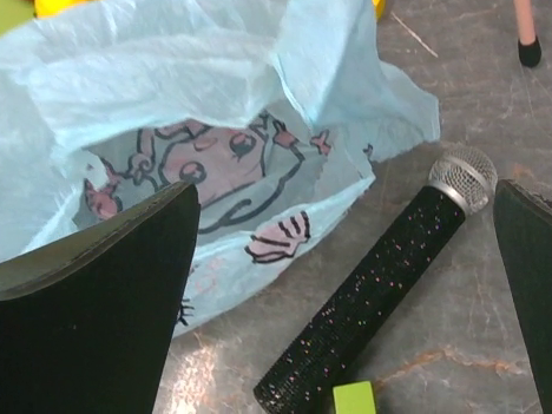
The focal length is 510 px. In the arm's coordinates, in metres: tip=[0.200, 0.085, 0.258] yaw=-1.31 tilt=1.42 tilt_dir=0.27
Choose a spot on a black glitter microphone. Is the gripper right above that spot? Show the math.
Black glitter microphone: pixel (383, 284)
Spot straight below the gripper: (370, 326)
Error right in the picture ≈ 0.010 m
Error up in the picture ≈ 0.026 m
Picture right, in the arm's axes = (cos(yaw), sin(yaw)) = (cos(-1.31), sin(-1.31)) = (0.258, -0.966)
Picture up, in the arm's axes = (-sin(yaw), cos(yaw)) = (0.966, 0.258)
Move = error right * picture right + error up * picture up = 0.010 * (0.258, -0.966) + 0.026 * (0.966, 0.258) = (0.028, -0.003) m
New position = tip + move = (0.200, 0.085) + (0.028, -0.003) = (0.228, 0.082) m
Length of the move = sqrt(0.028^2 + (-0.003)^2) = 0.028 m
Lined up (within 0.02 m)? 0.028 >= 0.02, so no
